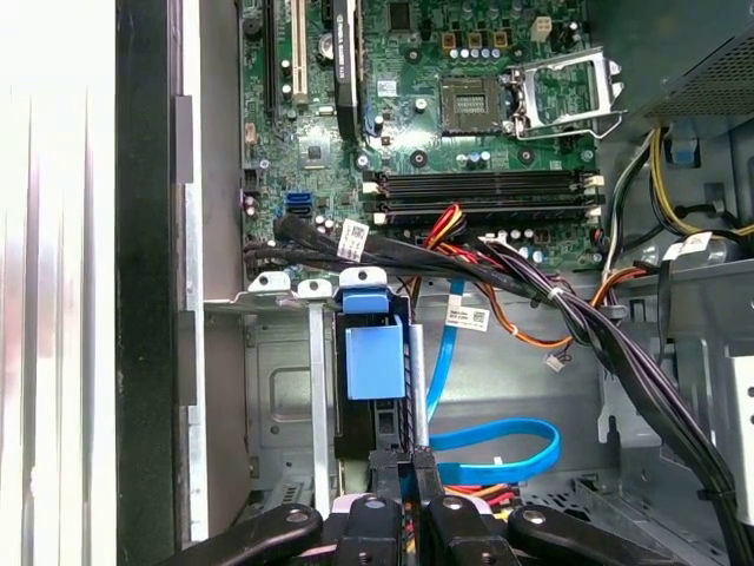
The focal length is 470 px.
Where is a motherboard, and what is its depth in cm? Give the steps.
Pixel: (391, 111)
Edges: (242, 135), (593, 135)
Size in pixels = 593 - 242 = 351 px
Real size: about 24.2 cm
Distance from the camera = focal length * real size / size in pixels = 470 * 24.2 / 351 = 32.4 cm
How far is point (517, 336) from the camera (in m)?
0.310
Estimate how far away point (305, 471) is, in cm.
31.3
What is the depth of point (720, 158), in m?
0.338
